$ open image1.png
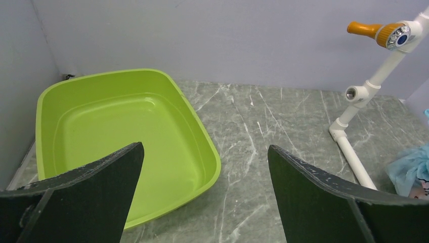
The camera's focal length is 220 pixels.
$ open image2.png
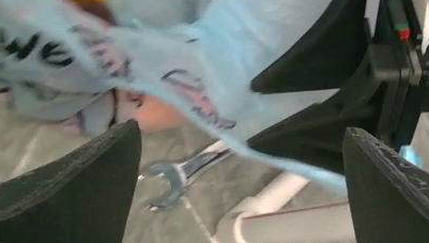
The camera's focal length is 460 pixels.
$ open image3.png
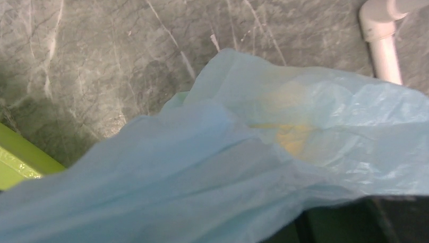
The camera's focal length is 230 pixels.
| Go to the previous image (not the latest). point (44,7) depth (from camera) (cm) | 25 |
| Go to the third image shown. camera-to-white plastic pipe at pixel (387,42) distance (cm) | 29 |
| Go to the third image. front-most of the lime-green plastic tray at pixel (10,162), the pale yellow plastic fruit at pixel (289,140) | lime-green plastic tray |
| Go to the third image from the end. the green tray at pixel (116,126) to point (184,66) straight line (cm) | 26 |
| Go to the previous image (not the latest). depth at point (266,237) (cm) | 36 |
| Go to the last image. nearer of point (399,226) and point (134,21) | point (399,226) |
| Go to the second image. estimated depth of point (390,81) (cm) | 22 |
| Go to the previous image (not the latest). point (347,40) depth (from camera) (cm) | 28 |
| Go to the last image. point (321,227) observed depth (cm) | 5 |
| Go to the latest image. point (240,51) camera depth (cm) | 27 |
